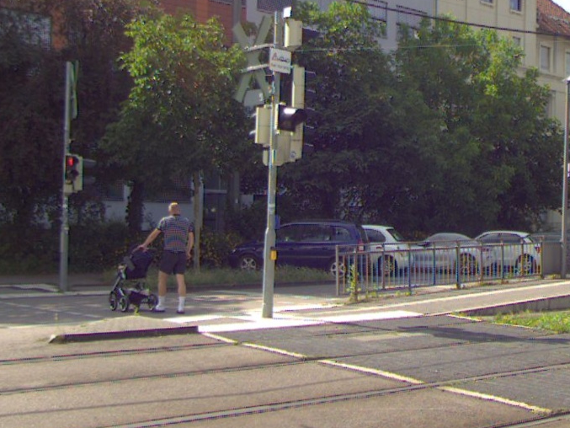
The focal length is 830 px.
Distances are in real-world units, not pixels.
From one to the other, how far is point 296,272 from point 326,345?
13095 mm

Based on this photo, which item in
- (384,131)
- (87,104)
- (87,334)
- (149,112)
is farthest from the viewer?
(384,131)

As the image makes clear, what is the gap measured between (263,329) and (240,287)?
7.79m

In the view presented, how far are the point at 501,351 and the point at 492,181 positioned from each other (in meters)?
25.2

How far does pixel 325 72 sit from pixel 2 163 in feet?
46.1

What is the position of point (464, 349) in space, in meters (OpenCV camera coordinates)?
(2.02, 1.46, 9.16)

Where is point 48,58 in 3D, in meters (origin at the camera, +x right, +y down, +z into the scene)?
(-6.39, -4.08, 23.28)

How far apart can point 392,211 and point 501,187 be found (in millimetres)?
5243

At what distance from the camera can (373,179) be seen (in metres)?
33.6

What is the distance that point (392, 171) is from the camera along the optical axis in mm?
30022

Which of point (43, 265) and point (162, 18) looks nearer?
point (162, 18)

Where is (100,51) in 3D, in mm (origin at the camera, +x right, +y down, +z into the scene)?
(-5142, -4395, 23943)

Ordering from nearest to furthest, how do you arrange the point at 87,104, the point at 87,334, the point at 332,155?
the point at 87,334, the point at 87,104, the point at 332,155

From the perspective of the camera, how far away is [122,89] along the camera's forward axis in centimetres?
2437

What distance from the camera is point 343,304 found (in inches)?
529

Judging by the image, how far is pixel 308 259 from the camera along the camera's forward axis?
2406cm

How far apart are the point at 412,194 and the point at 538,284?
59.3ft

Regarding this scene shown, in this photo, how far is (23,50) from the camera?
2266cm

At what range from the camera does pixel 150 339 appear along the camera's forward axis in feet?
32.2

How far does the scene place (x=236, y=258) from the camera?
24.5 meters

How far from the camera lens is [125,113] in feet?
69.4

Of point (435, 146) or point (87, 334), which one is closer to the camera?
point (87, 334)

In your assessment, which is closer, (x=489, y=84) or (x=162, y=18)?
(x=162, y=18)
